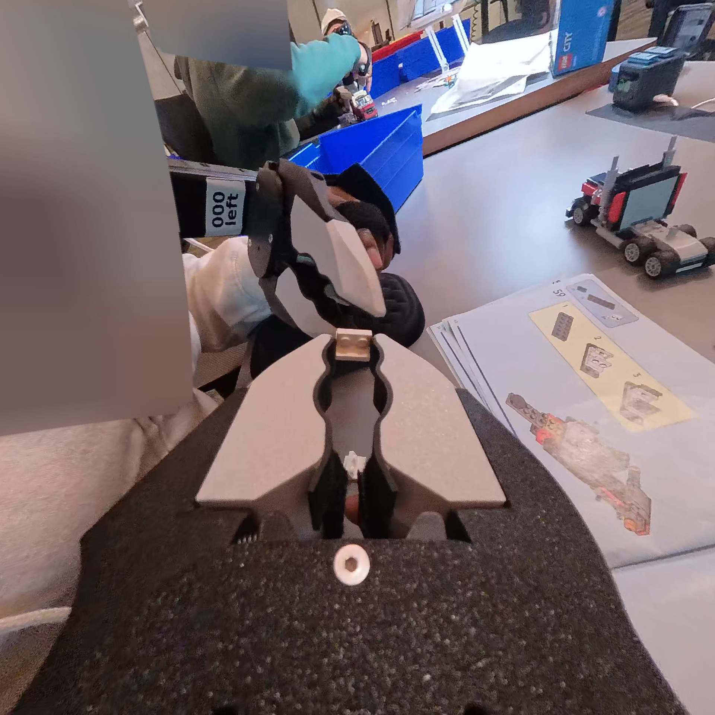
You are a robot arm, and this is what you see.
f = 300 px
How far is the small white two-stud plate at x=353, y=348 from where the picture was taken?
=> That's 14 cm.
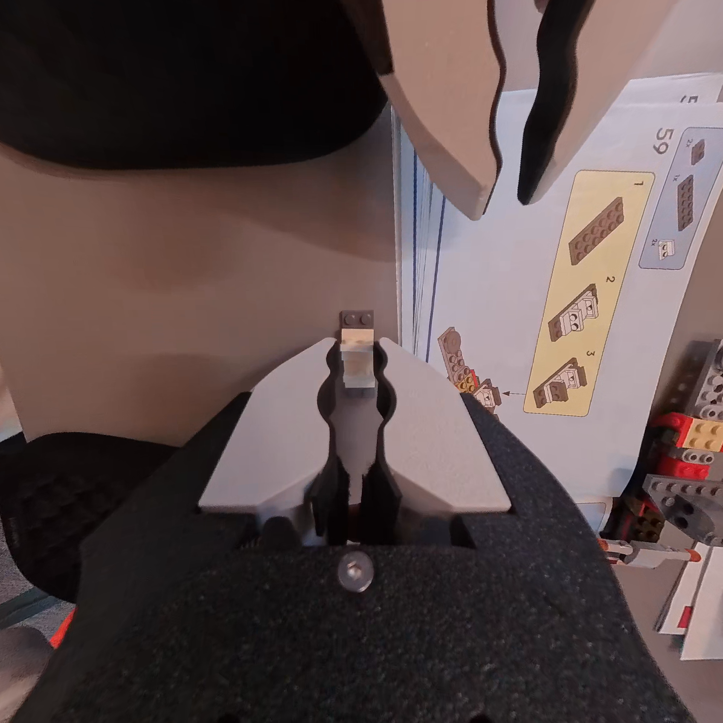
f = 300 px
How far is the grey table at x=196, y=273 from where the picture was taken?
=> That's 15 cm.
